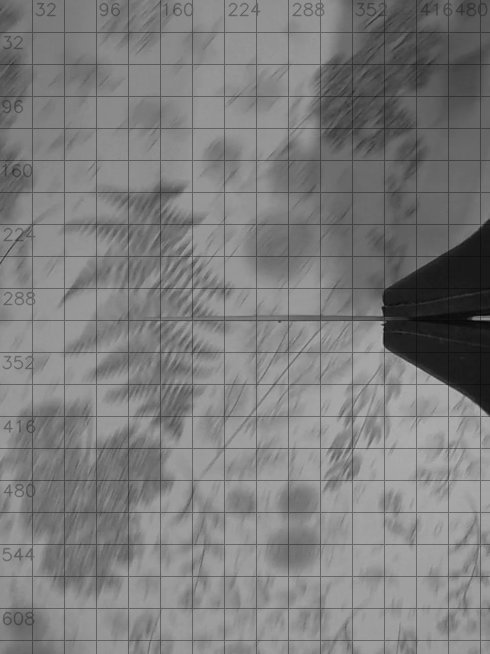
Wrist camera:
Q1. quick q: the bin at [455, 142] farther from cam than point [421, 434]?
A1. No

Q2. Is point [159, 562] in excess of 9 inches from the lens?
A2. Yes

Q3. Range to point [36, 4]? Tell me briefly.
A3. The depth of point [36, 4] is 8.2 inches.

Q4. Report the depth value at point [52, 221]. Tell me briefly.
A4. In camera coordinates, point [52, 221] has a depth of 9.4 inches.

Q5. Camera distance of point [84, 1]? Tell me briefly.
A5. The range from the camera to point [84, 1] is 8.3 inches.

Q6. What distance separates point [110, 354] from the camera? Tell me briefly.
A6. The picture puts point [110, 354] at a depth of 10.4 inches.

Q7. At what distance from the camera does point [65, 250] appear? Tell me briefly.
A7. Along the camera's viewing axis, point [65, 250] is 9.6 inches out.

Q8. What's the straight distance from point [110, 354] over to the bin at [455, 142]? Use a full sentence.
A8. The bin at [455, 142] lies at a distance from point [110, 354] of about 8.7 inches.

